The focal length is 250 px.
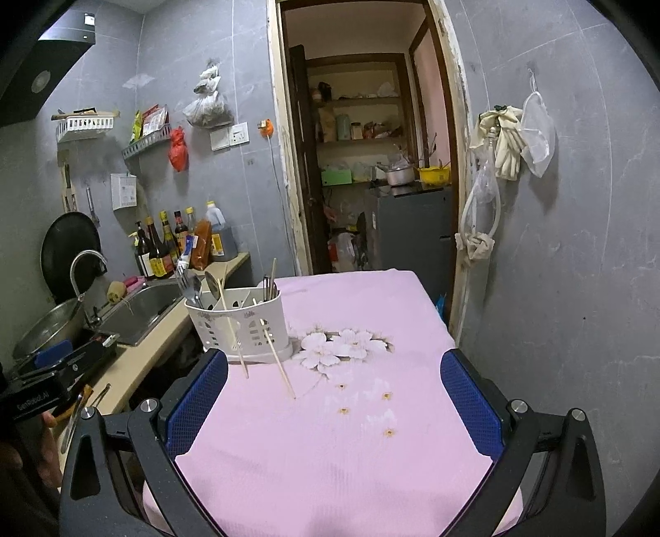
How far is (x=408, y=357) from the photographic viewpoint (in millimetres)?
417

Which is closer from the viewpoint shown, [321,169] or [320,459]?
[320,459]

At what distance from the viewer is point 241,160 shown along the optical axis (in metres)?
0.897

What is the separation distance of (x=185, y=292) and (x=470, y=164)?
1053 mm

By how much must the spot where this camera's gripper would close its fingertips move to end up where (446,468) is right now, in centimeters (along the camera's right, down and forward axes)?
(13.7, 19.2, 9.0)

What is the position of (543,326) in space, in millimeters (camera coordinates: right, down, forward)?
(682, 153, 595)

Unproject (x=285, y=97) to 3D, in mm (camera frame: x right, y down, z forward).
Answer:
(-180, -707, 795)

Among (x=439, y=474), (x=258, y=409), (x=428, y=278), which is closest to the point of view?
(x=439, y=474)

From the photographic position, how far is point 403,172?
1499 mm

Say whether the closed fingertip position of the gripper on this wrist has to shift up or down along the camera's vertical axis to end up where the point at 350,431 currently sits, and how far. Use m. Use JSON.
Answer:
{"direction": "down", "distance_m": 0.168}

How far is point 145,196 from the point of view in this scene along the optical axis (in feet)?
3.109

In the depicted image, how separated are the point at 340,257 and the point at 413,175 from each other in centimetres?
84.8

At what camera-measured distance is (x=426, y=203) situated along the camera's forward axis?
4.216ft

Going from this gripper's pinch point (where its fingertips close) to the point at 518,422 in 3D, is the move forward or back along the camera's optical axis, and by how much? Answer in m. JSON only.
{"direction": "back", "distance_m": 0.077}

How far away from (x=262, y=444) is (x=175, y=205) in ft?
3.618

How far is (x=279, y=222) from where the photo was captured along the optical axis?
1010 mm

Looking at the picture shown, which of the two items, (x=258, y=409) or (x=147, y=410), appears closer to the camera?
(x=147, y=410)

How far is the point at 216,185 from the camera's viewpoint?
94.5 centimetres

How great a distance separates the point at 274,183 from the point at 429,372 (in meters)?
0.870

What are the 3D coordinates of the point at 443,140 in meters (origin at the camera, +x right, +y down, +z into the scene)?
(0.732, -0.910, 1.371)

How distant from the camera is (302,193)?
3.339 feet

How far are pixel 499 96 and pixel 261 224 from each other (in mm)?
1109

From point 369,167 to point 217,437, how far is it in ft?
7.298

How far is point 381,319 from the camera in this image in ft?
1.764

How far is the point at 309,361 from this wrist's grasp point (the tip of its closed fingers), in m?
0.330

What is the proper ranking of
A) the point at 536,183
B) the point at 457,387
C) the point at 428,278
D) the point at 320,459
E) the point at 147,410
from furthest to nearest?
the point at 428,278 > the point at 536,183 > the point at 320,459 > the point at 457,387 > the point at 147,410

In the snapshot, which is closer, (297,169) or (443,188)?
(297,169)
